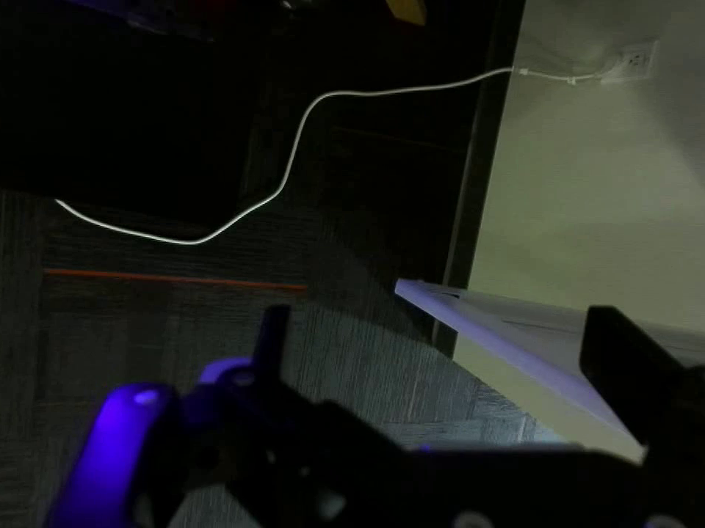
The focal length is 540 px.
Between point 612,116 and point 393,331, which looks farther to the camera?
point 393,331

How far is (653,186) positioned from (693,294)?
21.3 cm

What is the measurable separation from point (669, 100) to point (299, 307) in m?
0.972

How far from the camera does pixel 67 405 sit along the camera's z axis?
1.333 metres

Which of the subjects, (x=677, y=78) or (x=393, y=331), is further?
(x=393, y=331)

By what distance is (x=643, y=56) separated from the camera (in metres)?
1.061

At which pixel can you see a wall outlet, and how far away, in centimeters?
(638,61), 107.0 centimeters

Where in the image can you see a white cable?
[197,241]

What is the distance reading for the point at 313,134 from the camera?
1.393m

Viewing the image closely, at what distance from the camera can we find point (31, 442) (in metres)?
1.321

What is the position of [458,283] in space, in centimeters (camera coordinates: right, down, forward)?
(30.2, 5.6, 155.1)

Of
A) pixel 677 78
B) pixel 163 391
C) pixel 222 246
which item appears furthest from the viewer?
pixel 222 246

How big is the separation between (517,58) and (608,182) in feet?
1.512

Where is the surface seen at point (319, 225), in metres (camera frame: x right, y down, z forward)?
(-0.092, -0.105, 1.461)

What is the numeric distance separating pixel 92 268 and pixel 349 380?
0.773 m

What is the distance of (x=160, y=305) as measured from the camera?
1362 millimetres

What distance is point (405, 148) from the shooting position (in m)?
1.486

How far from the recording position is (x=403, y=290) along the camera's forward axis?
0.450 metres

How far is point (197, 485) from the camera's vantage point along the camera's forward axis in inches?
4.45
